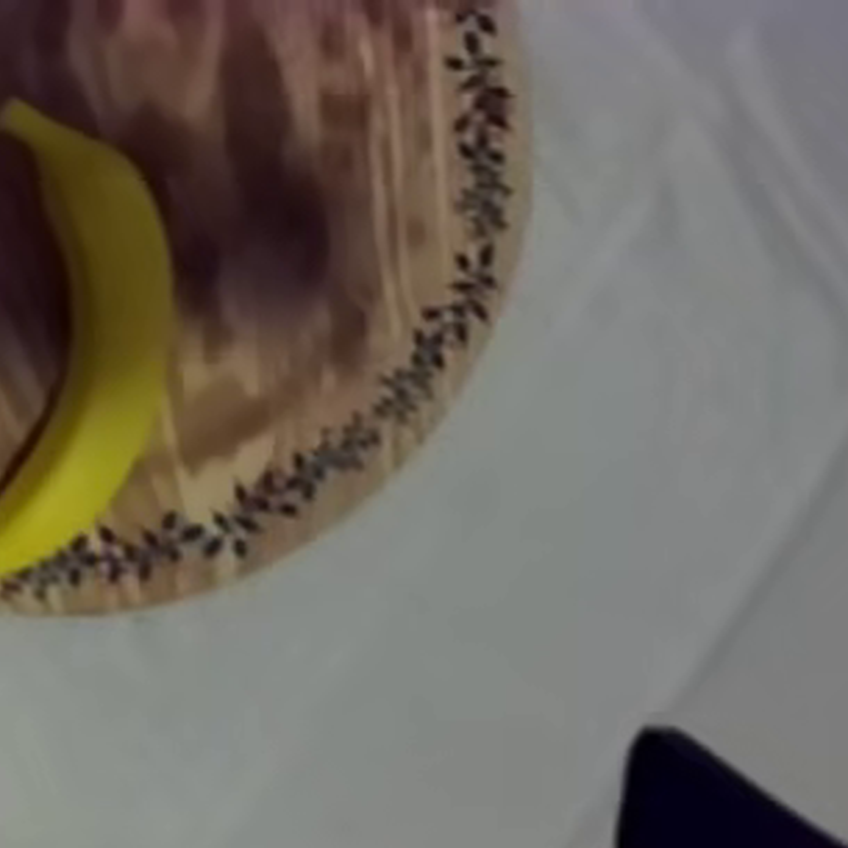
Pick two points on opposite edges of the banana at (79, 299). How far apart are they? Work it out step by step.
Actual size ≈ 12.5 cm
Edge pixels: (62, 547), (91, 139)
Size in the image = √((91 - 62)² + (547 - 139)²) = 409 px
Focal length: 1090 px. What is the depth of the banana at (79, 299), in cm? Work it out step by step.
Depth = focal length × actual size / size in the image = 1090 × 12.5 / 409 = 33.3 cm
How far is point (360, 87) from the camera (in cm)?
34.4
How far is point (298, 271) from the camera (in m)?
0.363
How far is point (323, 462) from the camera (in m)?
0.388
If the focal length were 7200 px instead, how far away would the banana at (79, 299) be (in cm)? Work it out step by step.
Depth = focal length × actual size / size in the image = 7200 × 12.5 / 409 = 220.0 cm
